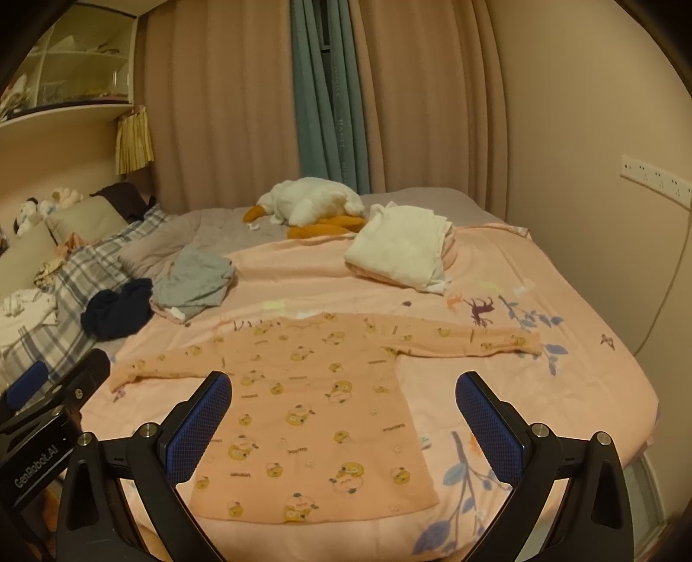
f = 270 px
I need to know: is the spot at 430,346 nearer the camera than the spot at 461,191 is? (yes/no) yes
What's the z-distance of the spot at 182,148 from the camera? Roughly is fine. 119 cm
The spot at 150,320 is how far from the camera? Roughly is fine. 66 cm
